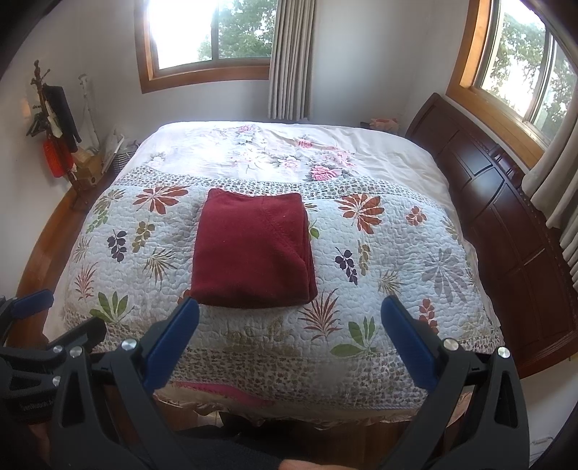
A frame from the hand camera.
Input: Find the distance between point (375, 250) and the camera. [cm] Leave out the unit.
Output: 58.4
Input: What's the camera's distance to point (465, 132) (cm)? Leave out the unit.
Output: 88.7
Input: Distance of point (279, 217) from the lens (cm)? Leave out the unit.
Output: 45.0
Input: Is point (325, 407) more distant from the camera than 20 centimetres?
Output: yep
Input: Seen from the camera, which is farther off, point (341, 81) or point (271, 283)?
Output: point (341, 81)
